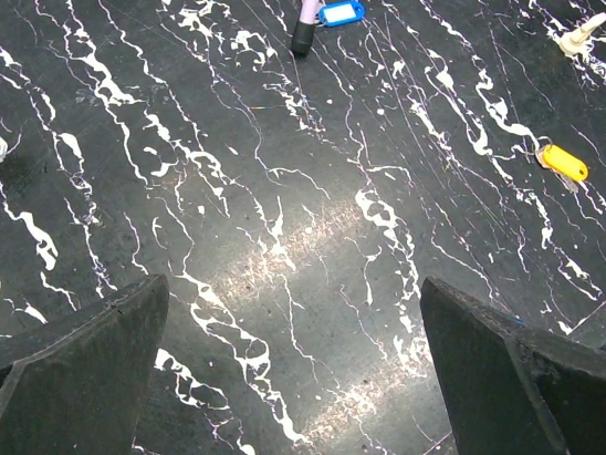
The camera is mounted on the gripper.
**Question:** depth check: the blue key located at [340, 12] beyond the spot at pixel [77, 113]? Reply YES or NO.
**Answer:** YES

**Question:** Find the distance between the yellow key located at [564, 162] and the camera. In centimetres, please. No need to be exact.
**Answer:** 42 cm

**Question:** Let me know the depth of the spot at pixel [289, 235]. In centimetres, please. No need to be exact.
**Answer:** 36 cm

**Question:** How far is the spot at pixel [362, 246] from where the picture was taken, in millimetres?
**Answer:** 369 mm

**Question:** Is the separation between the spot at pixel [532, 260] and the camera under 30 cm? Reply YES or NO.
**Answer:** NO

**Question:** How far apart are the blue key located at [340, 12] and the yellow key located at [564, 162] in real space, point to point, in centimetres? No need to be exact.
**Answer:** 26 cm

